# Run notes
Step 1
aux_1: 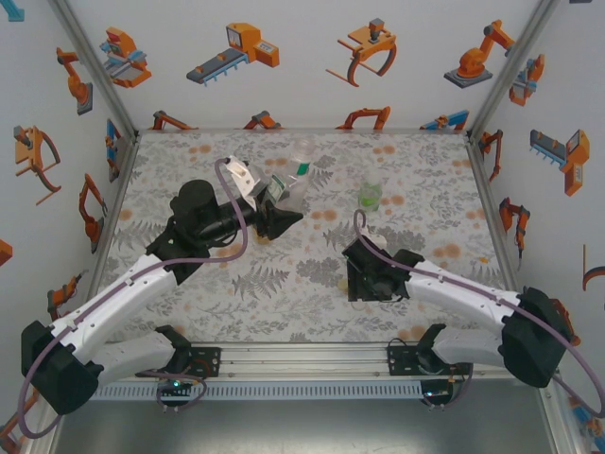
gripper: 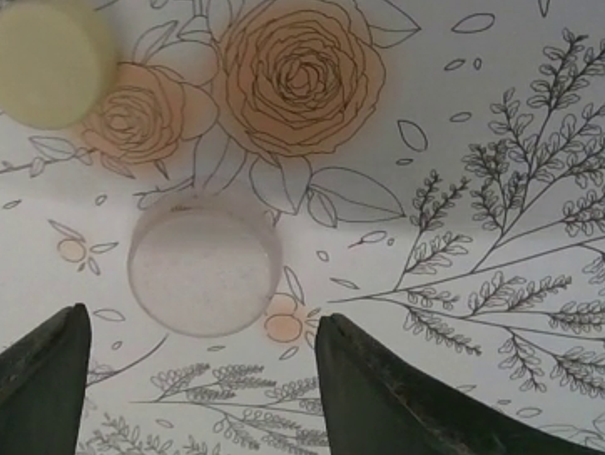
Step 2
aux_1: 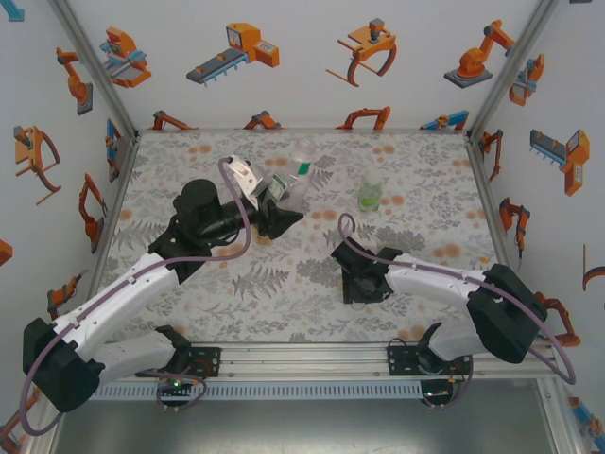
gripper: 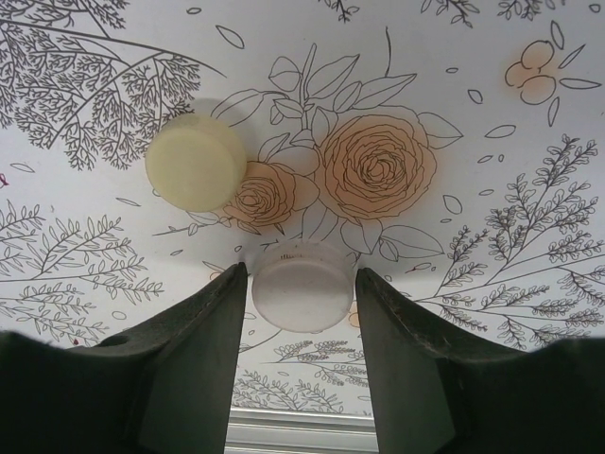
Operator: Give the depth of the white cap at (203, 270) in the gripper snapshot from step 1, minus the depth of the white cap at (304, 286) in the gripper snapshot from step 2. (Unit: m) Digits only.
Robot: 0.032
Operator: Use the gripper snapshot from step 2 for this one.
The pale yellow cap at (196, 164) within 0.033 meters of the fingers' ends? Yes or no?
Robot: No
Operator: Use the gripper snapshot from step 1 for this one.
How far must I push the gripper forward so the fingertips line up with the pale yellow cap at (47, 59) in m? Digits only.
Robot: 0.042
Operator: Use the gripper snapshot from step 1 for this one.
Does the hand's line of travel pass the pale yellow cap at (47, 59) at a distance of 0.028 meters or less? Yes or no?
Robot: No
